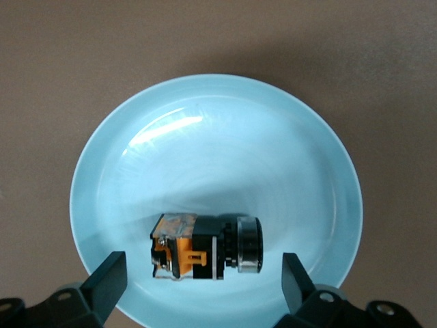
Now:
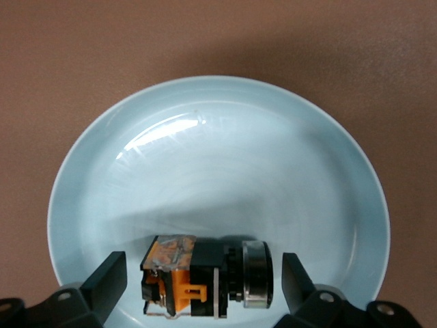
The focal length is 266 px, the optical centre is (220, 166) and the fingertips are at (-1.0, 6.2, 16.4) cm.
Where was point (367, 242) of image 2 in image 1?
[345, 220]
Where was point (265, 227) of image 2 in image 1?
[257, 206]
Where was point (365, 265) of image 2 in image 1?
[343, 237]
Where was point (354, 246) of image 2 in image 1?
[334, 222]
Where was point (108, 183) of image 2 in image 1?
[120, 168]
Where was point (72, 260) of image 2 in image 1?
[91, 238]
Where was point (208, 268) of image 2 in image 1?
[208, 236]
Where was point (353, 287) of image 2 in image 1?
[333, 256]
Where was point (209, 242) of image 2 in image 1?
[209, 219]
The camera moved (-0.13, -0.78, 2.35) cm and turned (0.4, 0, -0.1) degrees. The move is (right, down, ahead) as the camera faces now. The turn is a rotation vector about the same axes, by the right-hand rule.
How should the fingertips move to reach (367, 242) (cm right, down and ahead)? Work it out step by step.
In image 1: (345, 220)
Lens distortion: small
Corrected for the turn = (345, 220) rotated by (-0.4, 0, 0.1) degrees = (345, 222)
Parallax in x = 345 − 367 = -22 px
Pixels from centre = 345 − 220 = 125 px
Depth = (focal length × move right − pixels from centre × move ahead) ÷ parallax = (266 × (-0.13) − 125 × 2.35) ÷ (-22) = (-34.58 − 293.75) ÷ (-22) = -328.33 ÷ (-22) = 14.9 cm
Right of the camera = (x − centre x) × depth ÷ focal length = (367 − 220) × 14.9 ÷ 266 = 8.2 cm
Down from the camera = (y − centre y) × depth ÷ focal length = (242 − 166) × 14.9 ÷ 266 = 4.3 cm
Offset = (right, down, depth) − fingertips = (8.2, 4.3, 14.9) − (-1.0, 6.2, 16.4) = (9.2, -1.9, -1.5) cm
If I closed now, would that point be between the fingertips? no
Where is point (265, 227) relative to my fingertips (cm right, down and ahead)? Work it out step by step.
In image 1: (257, 206)
Lens distortion: small
Corrected for the turn = (257, 206) rotated by (-0.4, 0, 0.1) degrees = (257, 208)
Parallax in y = 208 − 227 = -19 px
Pixels from centre = 208 − 166 = 42 px
Depth = (focal length × move down − pixels from centre × move ahead) ÷ parallax = (266 × (-0.78) − 42 × 2.35) ÷ (-19) = (-207.48 − 98.7) ÷ (-19) = -306.18 ÷ (-19) = 16.1 cm
Right of the camera = (x − centre x) × depth ÷ focal length = (265 − 220) × 16.1 ÷ 266 = 2.7 cm
Down from the camera = (y − centre y) × depth ÷ focal length = (227 − 166) × 16.1 ÷ 266 = 3.7 cm
Offset = (right, down, depth) − fingertips = (2.7, 3.7, 16.1) − (-1.0, 6.2, 16.4) = (3.7, -2.5, -0.3) cm
If I closed now, would that point be between the fingertips? no
